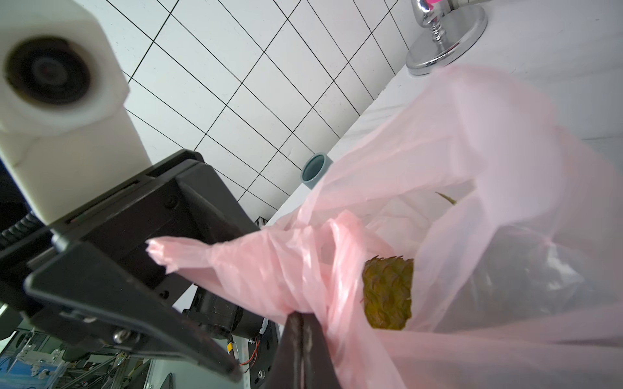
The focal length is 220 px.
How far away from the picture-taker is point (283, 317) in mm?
81

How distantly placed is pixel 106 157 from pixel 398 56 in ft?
2.250

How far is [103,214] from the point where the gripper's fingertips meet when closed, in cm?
10.2

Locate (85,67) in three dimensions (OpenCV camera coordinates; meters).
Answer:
(-0.070, -0.038, 0.070)

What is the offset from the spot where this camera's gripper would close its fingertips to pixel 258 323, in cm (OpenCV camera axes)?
(-8.3, 17.3, 31.1)

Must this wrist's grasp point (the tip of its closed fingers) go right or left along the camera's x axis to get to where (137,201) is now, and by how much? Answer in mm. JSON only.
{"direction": "left", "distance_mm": 81}

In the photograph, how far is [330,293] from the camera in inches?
3.10

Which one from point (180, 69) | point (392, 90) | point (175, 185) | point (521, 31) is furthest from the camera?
point (392, 90)

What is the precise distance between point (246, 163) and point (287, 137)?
12.9 cm

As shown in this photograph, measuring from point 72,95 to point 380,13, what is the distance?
2.152 feet

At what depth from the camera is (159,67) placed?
452 millimetres

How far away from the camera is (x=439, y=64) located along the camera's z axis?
44.5cm

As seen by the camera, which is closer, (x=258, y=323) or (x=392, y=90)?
(x=258, y=323)

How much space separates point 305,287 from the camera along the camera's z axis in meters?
0.080

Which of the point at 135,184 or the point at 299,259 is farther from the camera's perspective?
the point at 135,184

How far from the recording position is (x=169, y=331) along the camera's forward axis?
8.0 cm

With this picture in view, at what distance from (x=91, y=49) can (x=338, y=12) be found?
58.2 centimetres

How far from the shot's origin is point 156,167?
0.129 metres

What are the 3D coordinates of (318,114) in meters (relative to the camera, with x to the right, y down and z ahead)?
(0.043, -0.203, 0.593)

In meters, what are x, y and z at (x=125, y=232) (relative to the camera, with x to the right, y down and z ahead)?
(-0.084, 0.017, 0.103)

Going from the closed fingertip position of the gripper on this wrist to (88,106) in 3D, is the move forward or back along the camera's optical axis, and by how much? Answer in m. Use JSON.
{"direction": "back", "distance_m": 0.020}

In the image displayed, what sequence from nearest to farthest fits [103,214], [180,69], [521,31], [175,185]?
1. [103,214]
2. [175,185]
3. [521,31]
4. [180,69]

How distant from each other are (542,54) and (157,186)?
494 millimetres

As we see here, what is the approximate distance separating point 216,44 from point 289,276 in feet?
1.751

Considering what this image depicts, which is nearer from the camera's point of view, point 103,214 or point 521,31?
point 103,214

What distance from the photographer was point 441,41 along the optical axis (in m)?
0.455

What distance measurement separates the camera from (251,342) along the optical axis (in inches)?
16.12
